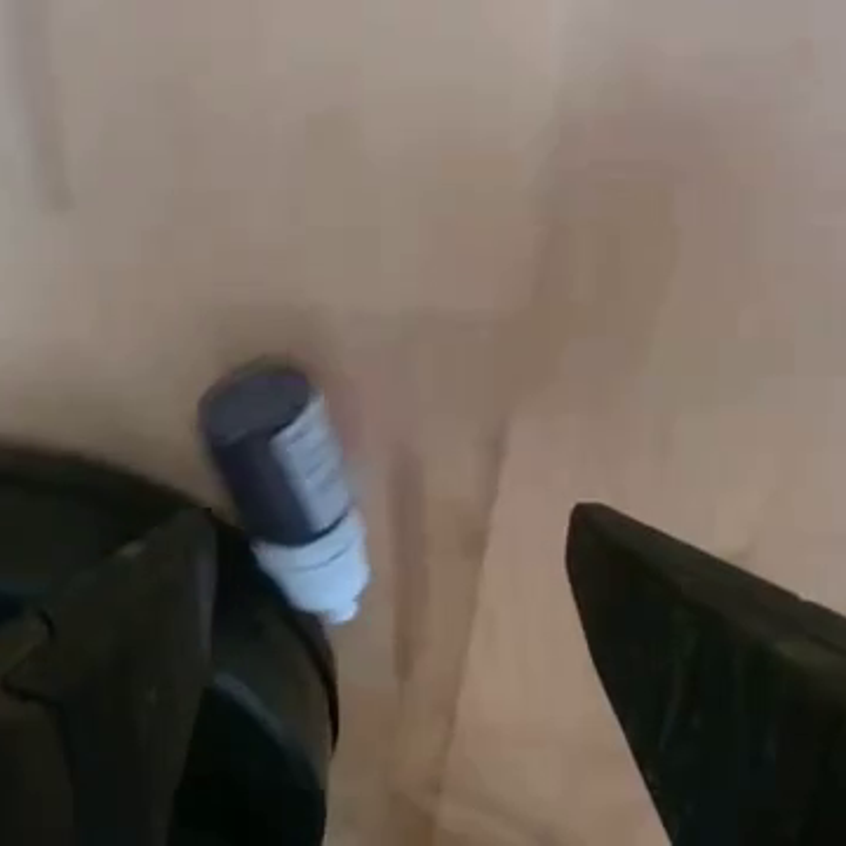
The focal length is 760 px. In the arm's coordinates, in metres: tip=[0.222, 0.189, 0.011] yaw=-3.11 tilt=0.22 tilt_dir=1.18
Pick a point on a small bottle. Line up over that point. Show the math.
Small bottle: pixel (264, 421)
Going straight down, the gripper lands at: (396, 477)
Error right in the image ~ -0.018 m
Error up in the image ~ 0.017 m
Image right, in the arm's axes = (cos(yaw), sin(yaw)) = (cos(-3.11), sin(-3.11)) = (-1.000, -0.032)
Image up, in the arm's axes = (-sin(yaw), cos(yaw)) = (0.032, -1.000)
Move = error right * image right + error up * image up = -0.018 * (-1.000, -0.032) + 0.017 * (0.032, -1.000) = (0.019, -0.016) m
Goal = tip + move = (0.222, 0.189) + (0.019, -0.016) = (0.241, 0.173) m
Length of the move = sqrt(0.019**2 + (-0.016)**2) = 0.025 m
Already lined up (within 0.02 m)? 0.025 >= 0.02, so no
